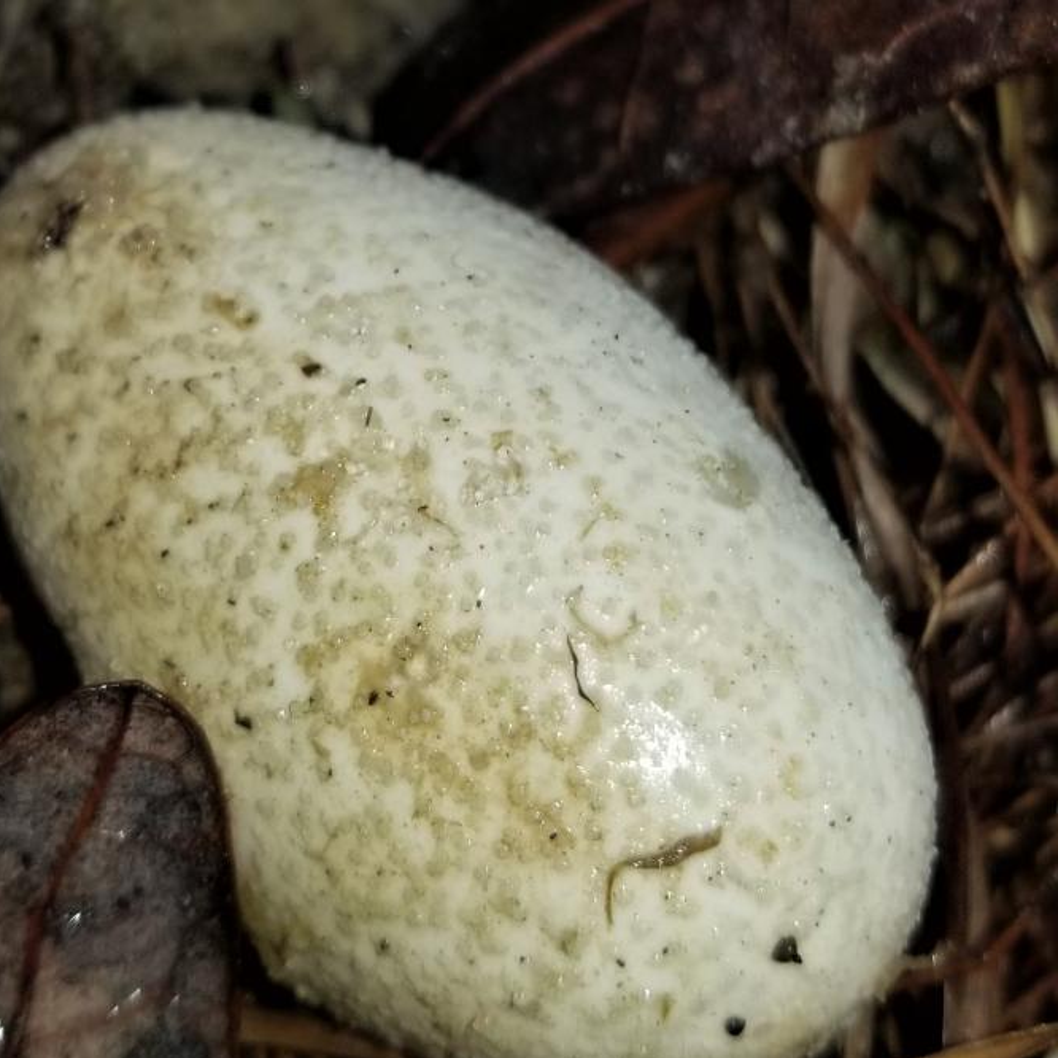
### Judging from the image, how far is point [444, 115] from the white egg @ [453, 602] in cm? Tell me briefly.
Around 2.2 cm.

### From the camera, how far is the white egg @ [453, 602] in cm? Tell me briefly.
Roughly 5.5 cm from the viewpoint.

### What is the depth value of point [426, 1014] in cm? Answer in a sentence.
It's roughly 5.9 cm from the lens.

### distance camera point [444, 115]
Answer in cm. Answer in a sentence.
I'd estimate 7.0 cm.

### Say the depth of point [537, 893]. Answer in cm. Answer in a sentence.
It's roughly 5.5 cm from the lens.

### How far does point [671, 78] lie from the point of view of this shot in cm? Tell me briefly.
Approximately 6.6 cm.

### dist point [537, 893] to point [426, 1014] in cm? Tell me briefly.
Looks like 0.6 cm.

